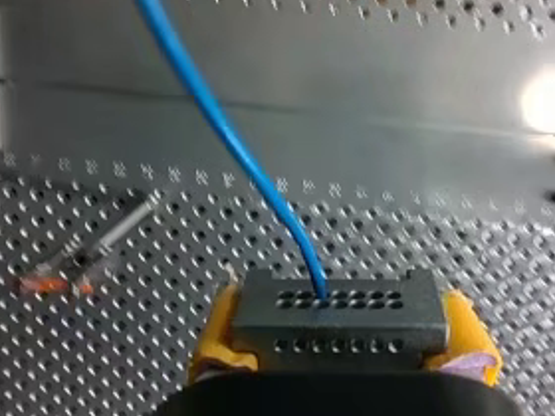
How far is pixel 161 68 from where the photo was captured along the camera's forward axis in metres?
0.434

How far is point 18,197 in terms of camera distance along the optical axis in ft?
1.532

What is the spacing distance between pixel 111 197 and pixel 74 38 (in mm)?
114

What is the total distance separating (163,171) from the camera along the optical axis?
453 mm

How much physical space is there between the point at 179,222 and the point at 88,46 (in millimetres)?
139

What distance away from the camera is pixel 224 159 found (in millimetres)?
446

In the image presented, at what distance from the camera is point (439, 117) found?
1.392ft

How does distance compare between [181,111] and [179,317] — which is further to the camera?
[179,317]

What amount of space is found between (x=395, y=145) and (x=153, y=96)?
178 mm

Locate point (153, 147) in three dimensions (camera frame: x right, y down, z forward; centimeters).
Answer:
(-9.0, -4.4, 44.9)

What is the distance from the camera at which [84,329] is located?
0.491m

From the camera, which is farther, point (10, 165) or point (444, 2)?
point (10, 165)

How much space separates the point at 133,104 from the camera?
442 millimetres

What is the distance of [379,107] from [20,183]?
0.271m

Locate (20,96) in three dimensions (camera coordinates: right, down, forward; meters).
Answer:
(-0.182, -0.079, 0.448)

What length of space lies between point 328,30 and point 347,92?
1.73 inches

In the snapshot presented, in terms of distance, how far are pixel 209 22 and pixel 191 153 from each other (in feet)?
0.304

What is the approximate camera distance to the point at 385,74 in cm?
42.0

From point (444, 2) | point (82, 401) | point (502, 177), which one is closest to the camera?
point (444, 2)

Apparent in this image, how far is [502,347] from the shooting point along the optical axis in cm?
46.5

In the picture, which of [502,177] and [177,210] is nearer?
[502,177]

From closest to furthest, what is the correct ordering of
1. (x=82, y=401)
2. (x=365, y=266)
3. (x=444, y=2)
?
(x=444, y=2) < (x=365, y=266) < (x=82, y=401)

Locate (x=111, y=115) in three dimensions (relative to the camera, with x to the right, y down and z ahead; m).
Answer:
(-0.118, -0.066, 0.446)
